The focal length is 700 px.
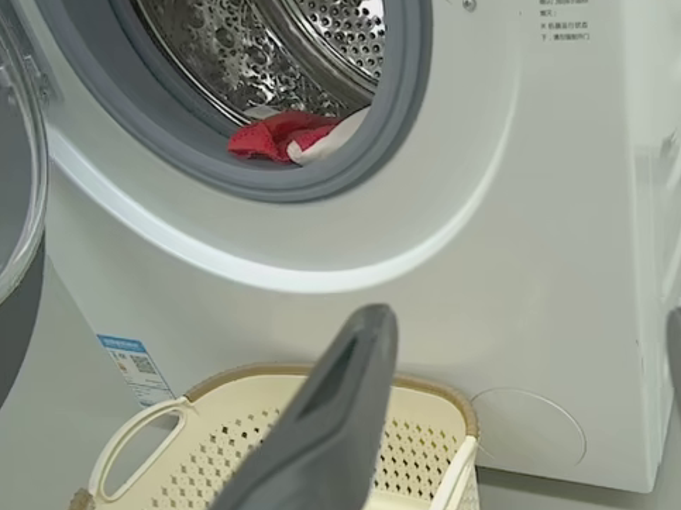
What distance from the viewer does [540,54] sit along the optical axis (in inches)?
15.61

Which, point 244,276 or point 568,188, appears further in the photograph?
point 244,276

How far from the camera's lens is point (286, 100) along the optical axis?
2.250 ft

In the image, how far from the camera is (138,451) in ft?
2.017

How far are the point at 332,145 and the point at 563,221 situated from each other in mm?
198

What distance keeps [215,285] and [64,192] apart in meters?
0.153

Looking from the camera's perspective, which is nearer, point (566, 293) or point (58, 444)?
point (566, 293)

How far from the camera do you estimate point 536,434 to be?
555mm

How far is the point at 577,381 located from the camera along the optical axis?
0.502m

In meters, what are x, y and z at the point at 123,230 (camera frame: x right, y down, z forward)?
(-0.185, -0.020, 0.668)

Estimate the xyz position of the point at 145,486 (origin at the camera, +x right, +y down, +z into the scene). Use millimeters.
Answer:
(-158, 192, 605)

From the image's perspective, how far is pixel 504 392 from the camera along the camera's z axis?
0.546 meters

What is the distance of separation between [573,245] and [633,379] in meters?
0.121

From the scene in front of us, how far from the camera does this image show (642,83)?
0.401 metres

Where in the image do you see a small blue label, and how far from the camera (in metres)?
[126,364], 0.790 metres

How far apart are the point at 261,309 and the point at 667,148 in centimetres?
36.7

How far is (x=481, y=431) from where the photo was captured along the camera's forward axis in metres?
0.584

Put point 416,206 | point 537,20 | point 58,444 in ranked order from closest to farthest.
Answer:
point 537,20
point 416,206
point 58,444
